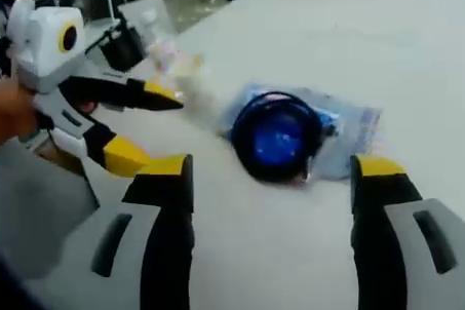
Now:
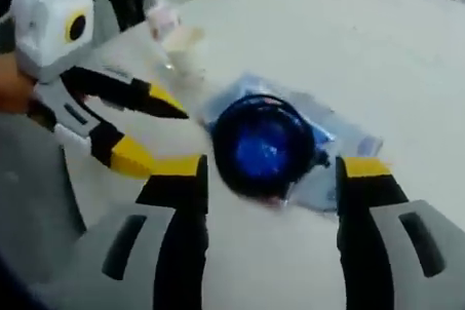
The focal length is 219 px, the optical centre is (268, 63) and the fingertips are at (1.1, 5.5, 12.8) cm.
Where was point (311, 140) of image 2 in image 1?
[319, 122]
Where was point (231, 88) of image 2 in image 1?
[239, 98]
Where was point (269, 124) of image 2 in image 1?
[279, 117]
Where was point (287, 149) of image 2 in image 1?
[300, 135]
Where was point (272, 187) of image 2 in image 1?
[292, 169]
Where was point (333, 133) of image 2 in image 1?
[336, 113]
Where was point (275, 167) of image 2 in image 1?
[292, 151]
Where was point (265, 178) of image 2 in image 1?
[284, 163]
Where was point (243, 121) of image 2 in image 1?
[256, 121]
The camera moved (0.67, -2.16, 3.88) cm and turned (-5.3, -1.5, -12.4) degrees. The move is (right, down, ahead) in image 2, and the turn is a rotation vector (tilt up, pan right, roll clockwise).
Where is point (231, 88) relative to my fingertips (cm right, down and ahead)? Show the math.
Match in image 1: (239, 98)
Lens distortion: small
Without the rotation = (239, 98) rotated by (5.3, 1.5, 12.4) degrees = (240, 71)
Shift in y = 71 − 88 = -17 px
Pixels from centre = 71 − 63 = 8 px
Depth = (focal length × move down − pixels from centre × move ahead) ÷ shift = (219 × (-2.16) − 8 × 3.88) ÷ (-17) = (-473.04 − 31.04) ÷ (-17) = -504.08 ÷ (-17) = 29.7 cm
Right of the camera ≈ -5.1 cm
Down from the camera ≈ 3.5 cm
Offset = (right, down, depth) − fingertips = (-5.1, 3.5, 29.7) − (1.1, 5.5, 12.8) = (-6.2, -2.0, 16.9) cm
Between the fingers? no
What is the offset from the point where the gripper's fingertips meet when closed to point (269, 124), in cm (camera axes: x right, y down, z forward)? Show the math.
Match in image 1: (279, 117)
Lens distortion: small
Without the rotation = (279, 117) rotated by (5.3, 1.5, 12.4) degrees = (275, 98)
Shift in y = 98 − 124 = -26 px
Pixels from centre = 98 − 63 = 35 px
Depth = (focal length × move down − pixels from centre × move ahead) ÷ shift = (219 × (-2.16) − 35 × 3.88) ÷ (-26) = (-473.04 − 135.8) ÷ (-26) = -608.84 ÷ (-26) = 23.4 cm
Right of the camera ≈ 0.1 cm
Down from the camera ≈ 6.8 cm
Offset = (right, down, depth) − fingertips = (0.1, 6.8, 23.4) − (1.1, 5.5, 12.8) = (-1.0, 1.3, 10.6) cm
Between the fingers? no
